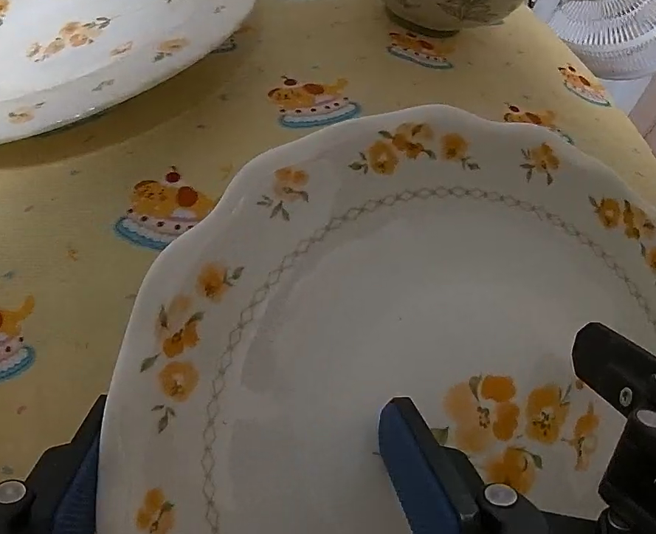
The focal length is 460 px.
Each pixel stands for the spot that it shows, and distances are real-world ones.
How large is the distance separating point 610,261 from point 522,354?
55 millimetres

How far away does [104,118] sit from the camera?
178 millimetres

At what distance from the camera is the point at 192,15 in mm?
178

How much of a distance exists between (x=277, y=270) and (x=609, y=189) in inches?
5.11

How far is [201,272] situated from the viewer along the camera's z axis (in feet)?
0.371

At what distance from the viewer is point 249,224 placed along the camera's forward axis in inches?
4.83

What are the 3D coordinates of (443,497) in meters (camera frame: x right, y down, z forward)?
(0.023, 0.043, 0.077)

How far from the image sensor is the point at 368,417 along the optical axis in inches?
4.99

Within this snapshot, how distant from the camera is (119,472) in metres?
0.083

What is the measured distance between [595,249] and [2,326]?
0.220m

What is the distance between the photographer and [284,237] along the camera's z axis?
13.1cm

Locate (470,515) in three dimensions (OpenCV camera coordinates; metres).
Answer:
(0.027, 0.044, 0.071)

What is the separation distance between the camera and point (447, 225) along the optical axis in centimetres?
15.2

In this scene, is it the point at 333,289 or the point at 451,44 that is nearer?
the point at 333,289

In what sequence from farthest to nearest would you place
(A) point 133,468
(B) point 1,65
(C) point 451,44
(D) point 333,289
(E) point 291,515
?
(C) point 451,44 > (B) point 1,65 > (D) point 333,289 > (E) point 291,515 > (A) point 133,468

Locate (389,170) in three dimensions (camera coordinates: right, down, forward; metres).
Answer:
(0.020, -0.031, 0.145)

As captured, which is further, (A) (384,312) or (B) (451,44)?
(B) (451,44)

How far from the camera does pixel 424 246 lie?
0.150m

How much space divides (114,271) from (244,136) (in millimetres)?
77

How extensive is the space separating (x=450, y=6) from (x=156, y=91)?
15.1 centimetres

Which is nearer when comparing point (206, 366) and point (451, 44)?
point (206, 366)

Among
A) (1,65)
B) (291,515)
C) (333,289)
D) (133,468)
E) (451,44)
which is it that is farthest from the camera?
(451,44)

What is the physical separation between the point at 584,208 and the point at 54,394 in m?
0.198
